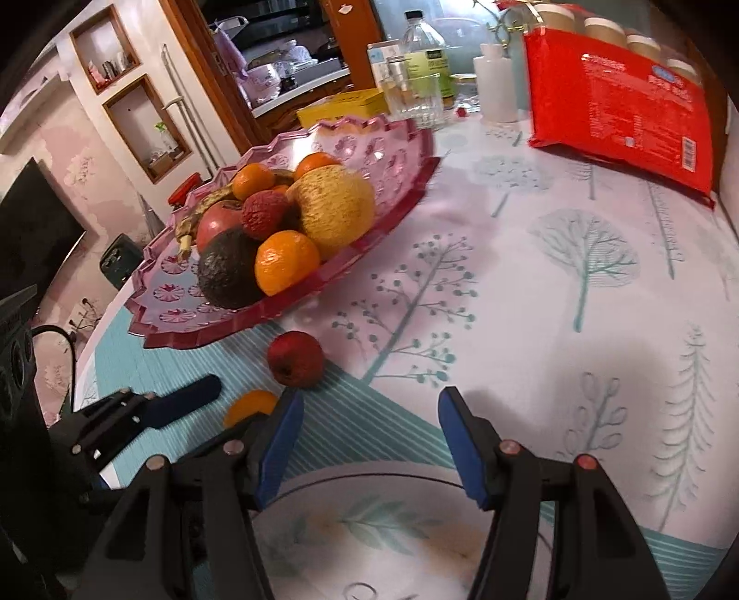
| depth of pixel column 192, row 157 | 111.0 centimeters |
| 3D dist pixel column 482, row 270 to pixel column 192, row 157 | 161.9 centimeters |
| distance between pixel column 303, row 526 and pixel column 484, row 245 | 21.6 centimeters |
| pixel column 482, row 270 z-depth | 17.8 centimeters |
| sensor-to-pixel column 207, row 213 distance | 20.8 centimeters |
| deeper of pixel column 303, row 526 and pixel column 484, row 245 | Pixel column 484, row 245 |
